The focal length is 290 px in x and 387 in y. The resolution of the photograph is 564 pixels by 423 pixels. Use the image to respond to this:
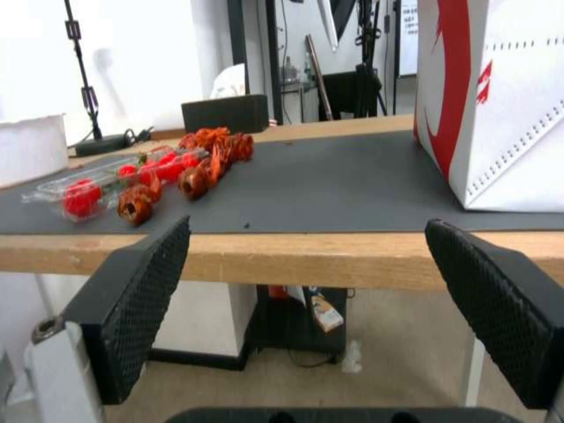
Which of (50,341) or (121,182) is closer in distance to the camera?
(50,341)

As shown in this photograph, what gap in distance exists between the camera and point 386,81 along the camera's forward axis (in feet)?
8.409

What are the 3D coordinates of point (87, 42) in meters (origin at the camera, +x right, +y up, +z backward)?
(-0.691, 0.441, -0.980)

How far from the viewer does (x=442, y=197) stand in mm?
288

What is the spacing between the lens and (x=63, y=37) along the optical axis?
993 millimetres

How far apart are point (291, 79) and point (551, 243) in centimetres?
190.5

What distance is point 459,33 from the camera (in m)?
0.252

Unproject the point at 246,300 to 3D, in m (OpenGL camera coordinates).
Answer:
(-0.178, -0.315, -1.323)

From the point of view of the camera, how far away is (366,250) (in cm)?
22.1

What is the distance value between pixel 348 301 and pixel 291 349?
404 mm

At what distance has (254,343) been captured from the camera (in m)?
1.273

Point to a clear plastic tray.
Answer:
(100, 188)

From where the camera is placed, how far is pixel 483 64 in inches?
8.56

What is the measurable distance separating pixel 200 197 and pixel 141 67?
79.4cm

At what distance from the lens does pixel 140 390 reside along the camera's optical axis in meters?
1.181

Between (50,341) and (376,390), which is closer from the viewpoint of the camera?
(50,341)

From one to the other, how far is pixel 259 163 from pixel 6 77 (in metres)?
1.229

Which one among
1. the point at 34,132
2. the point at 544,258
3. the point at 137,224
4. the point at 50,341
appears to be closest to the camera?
the point at 50,341
